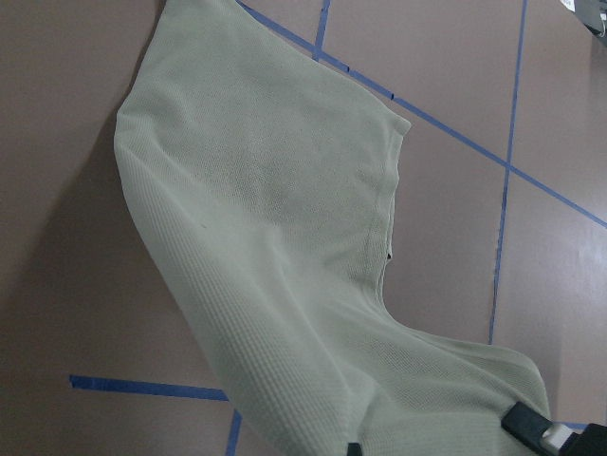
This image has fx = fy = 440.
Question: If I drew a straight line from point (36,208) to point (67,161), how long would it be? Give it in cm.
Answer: 5 cm.

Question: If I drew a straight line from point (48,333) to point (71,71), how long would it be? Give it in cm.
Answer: 22 cm.

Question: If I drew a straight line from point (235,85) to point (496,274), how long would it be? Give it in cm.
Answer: 49 cm.

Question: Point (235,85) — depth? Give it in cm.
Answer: 45 cm.

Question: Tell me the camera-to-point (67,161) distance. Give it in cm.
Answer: 37 cm.

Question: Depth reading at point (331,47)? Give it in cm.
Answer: 53 cm.

